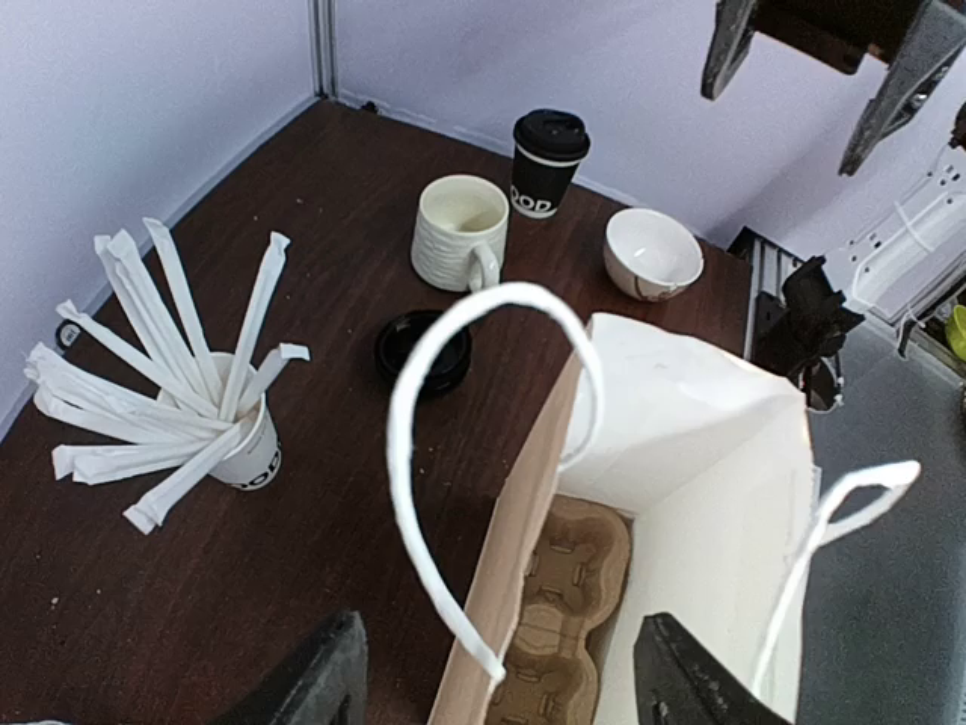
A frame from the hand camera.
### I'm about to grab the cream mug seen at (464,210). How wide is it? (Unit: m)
0.090 metres

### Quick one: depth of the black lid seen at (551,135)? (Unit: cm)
51.3 centimetres

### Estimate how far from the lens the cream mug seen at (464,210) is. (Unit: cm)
52.4 centimetres

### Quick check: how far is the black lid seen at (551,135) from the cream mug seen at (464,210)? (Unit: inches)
5.1 inches

